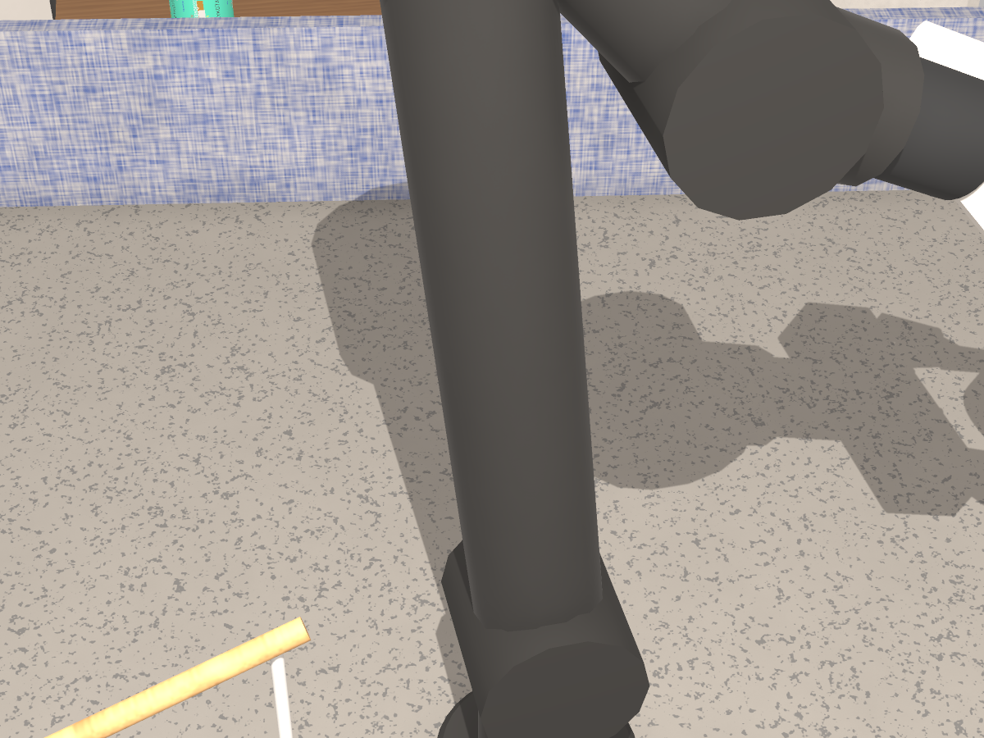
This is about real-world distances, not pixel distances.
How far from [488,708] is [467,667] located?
3.1cm

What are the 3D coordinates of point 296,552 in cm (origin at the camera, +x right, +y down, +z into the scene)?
(-13.0, 12.2, 105.3)

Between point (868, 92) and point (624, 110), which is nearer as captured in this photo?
point (868, 92)

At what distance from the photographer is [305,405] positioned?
1.171 m

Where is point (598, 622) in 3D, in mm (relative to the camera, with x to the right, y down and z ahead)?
(52, 125, 781)

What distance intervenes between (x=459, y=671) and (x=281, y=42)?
0.570m

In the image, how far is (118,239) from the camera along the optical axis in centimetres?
133.7

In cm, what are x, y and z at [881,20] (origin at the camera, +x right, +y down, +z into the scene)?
(32.0, -28.6, 130.2)

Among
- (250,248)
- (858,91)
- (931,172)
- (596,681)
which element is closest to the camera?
(858,91)

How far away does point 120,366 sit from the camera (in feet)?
3.952

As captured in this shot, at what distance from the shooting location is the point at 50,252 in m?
1.320

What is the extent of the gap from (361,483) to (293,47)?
1.297 feet

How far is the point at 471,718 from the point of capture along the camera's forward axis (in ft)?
2.964

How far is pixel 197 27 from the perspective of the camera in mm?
1278

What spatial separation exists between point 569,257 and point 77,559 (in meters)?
0.528

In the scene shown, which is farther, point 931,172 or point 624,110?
point 624,110

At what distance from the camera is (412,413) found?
116.4 cm

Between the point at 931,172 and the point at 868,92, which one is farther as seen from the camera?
the point at 931,172

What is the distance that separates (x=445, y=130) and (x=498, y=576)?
9.79 inches

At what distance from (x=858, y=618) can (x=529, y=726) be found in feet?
1.002

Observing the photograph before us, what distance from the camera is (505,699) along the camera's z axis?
0.779m

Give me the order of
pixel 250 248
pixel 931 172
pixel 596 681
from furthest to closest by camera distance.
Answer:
1. pixel 250 248
2. pixel 596 681
3. pixel 931 172

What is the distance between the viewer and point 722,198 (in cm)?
60.8
